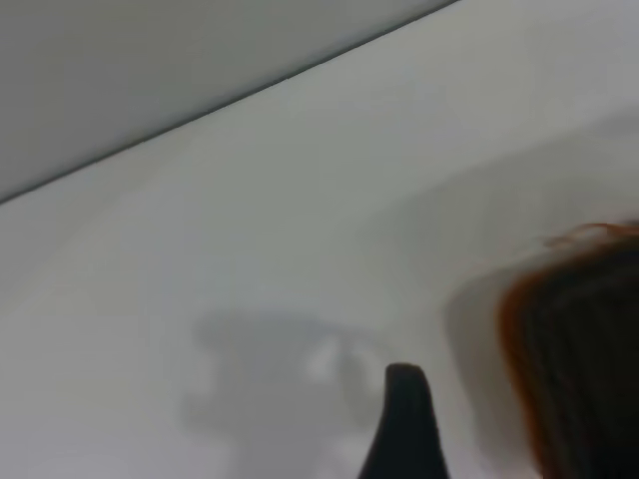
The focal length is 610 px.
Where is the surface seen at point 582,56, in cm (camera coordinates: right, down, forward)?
(22.7, -16.9, 54.7)

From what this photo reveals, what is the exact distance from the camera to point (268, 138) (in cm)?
52.6

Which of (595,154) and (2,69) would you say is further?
(595,154)

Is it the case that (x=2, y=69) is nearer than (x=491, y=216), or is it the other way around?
(x=2, y=69)

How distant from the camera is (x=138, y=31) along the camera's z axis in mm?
411

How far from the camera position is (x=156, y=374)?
1.619 ft

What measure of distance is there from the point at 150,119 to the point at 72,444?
0.885 feet

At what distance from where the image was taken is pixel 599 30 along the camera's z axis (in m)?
0.551

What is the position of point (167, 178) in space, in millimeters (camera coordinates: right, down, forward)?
(-134, -58, 518)

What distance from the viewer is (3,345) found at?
49.3 cm

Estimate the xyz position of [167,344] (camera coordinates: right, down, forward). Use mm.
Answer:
(-129, 80, 497)

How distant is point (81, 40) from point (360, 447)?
35.8cm

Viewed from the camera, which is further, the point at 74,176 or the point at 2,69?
the point at 74,176

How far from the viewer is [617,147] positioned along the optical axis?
53.0cm

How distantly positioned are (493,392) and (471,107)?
244 mm

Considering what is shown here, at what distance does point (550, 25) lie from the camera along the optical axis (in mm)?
551

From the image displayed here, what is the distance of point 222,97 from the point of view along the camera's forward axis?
533 millimetres

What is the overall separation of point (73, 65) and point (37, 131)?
7.8 cm

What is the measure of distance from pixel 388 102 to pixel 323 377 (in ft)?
0.796

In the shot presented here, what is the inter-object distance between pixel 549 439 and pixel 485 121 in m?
0.266

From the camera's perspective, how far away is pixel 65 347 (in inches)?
19.47
